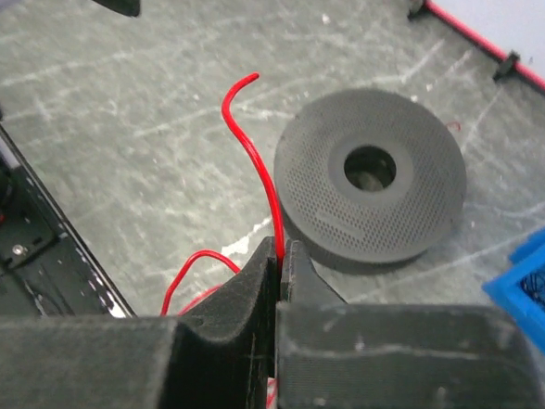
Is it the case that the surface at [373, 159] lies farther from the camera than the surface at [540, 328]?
yes
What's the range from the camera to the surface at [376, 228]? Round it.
From the viewpoint of this photo, the surface at [376, 228] is 0.39 metres away.
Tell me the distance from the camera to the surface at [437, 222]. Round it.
The camera sees the surface at [437, 222] at a depth of 0.38 metres.
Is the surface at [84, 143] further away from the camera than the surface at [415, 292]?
yes
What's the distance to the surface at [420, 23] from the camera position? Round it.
The depth of the surface at [420, 23] is 0.56 metres.
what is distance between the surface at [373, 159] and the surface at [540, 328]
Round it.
A straight line from the surface at [373, 159] to the surface at [540, 328] would be 0.23 metres long.
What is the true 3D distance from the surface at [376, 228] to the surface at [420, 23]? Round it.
The Euclidean distance from the surface at [376, 228] to the surface at [420, 23] measures 0.36 metres.
